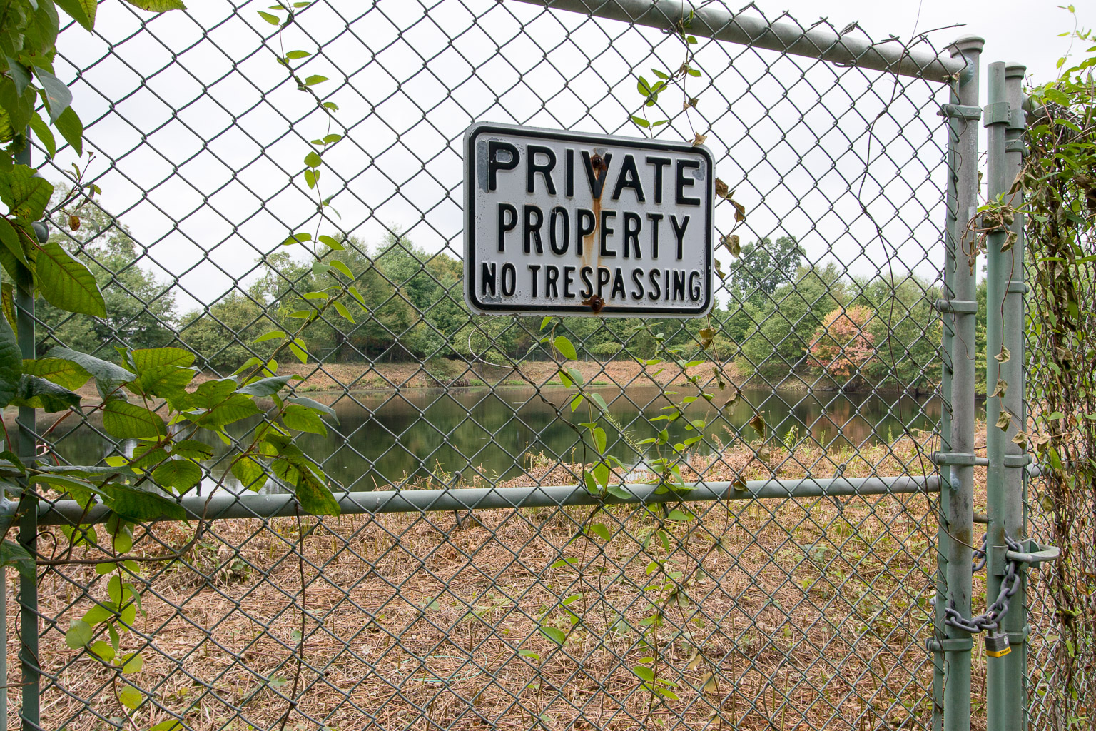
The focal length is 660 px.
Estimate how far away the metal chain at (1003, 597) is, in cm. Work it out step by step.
Opposite edges: (945, 624), (1019, 574)
Physical span ≈ 21.7 cm
Span in the image = sqrt((1019 - 945)^2 + (624 - 574)^2) = 89 px
Distance from the camera = focal length * physical span / span in the image = 660 * 21.7 / 89 = 160.9 cm
